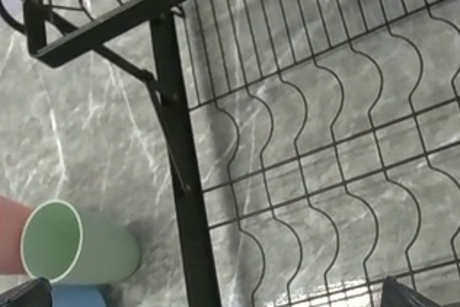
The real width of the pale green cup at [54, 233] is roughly 0.068 meters.
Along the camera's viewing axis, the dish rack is 0.533 meters out.
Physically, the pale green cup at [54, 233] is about 0.117 meters in length.
